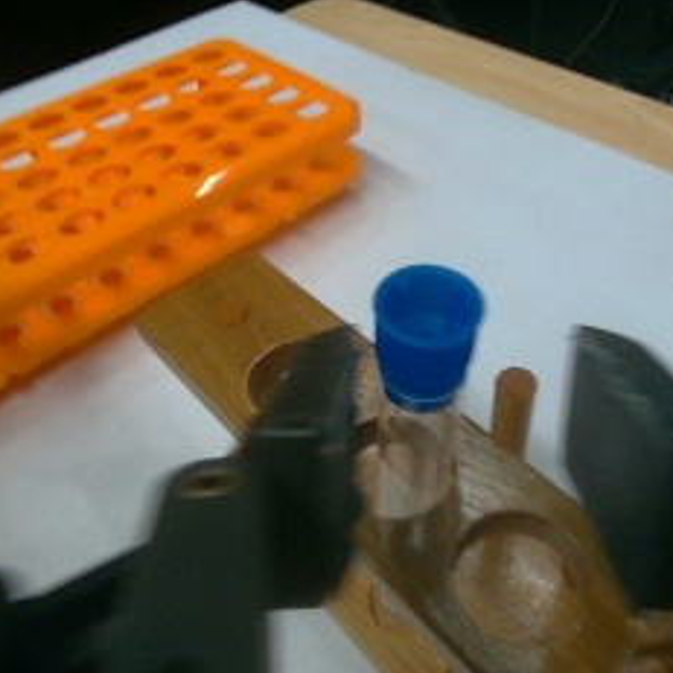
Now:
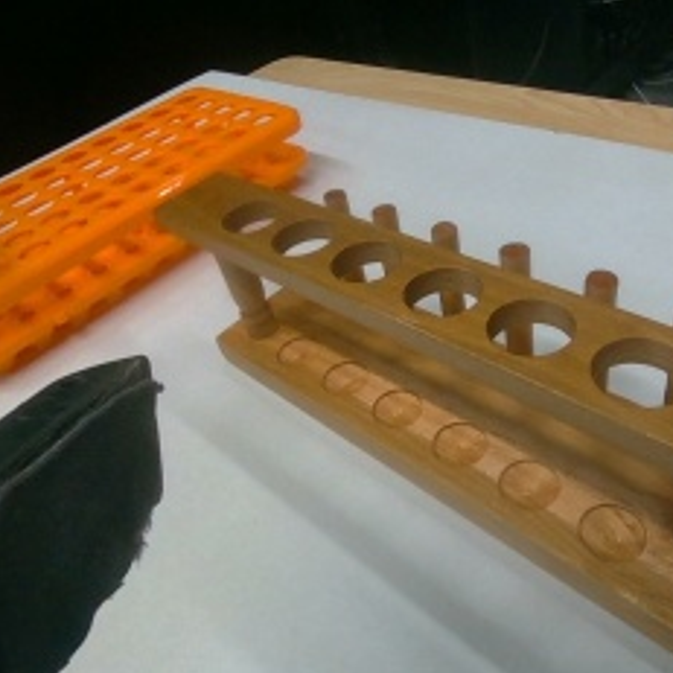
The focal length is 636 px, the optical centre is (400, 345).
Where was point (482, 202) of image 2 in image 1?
[595, 280]
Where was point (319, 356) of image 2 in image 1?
hidden
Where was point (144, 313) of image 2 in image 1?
[118, 375]
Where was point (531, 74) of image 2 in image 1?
[592, 37]
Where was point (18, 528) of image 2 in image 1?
on the gripper
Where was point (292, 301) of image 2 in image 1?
hidden
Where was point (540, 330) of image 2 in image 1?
out of view
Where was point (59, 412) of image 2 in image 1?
on the gripper
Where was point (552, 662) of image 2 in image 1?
out of view
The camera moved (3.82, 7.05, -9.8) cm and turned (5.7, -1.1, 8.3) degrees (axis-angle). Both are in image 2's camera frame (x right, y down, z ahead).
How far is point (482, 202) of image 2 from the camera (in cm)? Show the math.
In image 1: (595, 280)
Lens distortion: small
Corrected for the turn = (595, 280) rotated by (-5.7, 1.1, -8.3) degrees = (600, 315)
Parallax in x = 600 - 482 = 118 px
Pixels from centre = 600 - 400 = 200 px
Depth = (focal length * move right - pixels from centre * move ahead) / parallax = (636 * 3.82 - 200 * (-9.8)) / 118 = (2429.52 - (-1960)) / 118 = 4389.52 / 118 = 37.2 cm
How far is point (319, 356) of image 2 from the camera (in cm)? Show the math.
In image 1: hidden, so can't triangulate
Depth by eye ≈ 27.6 cm
